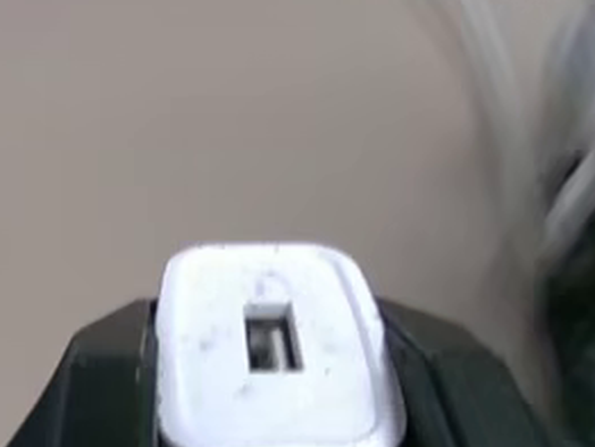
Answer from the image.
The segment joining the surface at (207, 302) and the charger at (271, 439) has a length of 21 mm.
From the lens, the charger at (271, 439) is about 77 mm away.
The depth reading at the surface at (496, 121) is 408 mm.
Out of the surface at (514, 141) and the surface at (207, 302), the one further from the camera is the surface at (514, 141).
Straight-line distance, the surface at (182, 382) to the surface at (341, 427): 15 mm.
